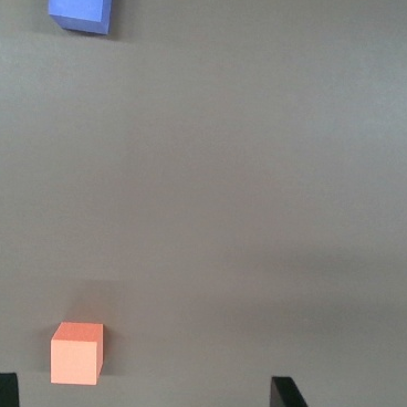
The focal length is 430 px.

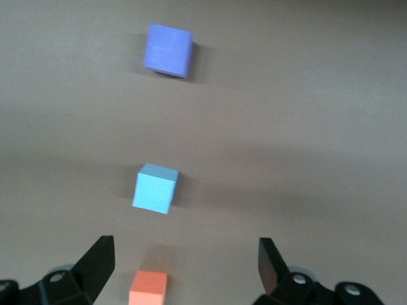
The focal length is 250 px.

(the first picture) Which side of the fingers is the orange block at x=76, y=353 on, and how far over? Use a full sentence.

Seen from the wrist camera, the orange block at x=76, y=353 is offset from the fingertips by 0.117 meters left.

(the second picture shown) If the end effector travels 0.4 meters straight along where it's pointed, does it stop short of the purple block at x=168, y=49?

no

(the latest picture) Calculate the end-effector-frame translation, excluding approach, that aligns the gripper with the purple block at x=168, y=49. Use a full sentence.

Before approaching the purple block at x=168, y=49, the arm must first move 0.042 meters left and 0.189 meters up.

